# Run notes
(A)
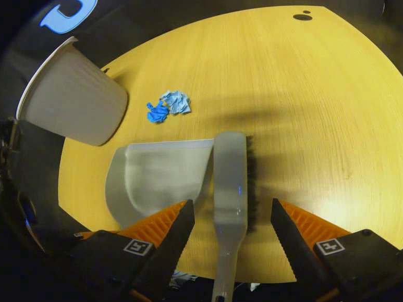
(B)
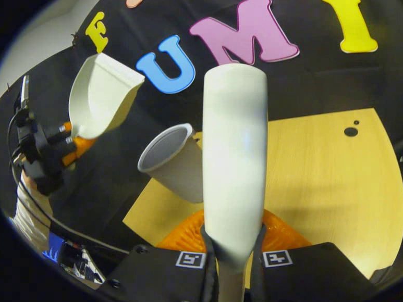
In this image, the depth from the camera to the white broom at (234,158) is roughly 85 mm.
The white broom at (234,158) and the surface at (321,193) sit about 427 mm from each other.
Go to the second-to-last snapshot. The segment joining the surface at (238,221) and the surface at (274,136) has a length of 135 mm.
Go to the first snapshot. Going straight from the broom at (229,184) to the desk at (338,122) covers 181 mm.
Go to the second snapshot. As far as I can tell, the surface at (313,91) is 479 mm from the camera.
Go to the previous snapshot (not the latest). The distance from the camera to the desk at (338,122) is 172 mm.
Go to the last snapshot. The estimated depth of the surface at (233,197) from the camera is 88 mm.
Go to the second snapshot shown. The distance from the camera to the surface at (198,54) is 556 mm.
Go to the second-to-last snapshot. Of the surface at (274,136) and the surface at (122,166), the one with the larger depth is the surface at (122,166).
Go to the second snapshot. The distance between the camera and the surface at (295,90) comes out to 513 mm.
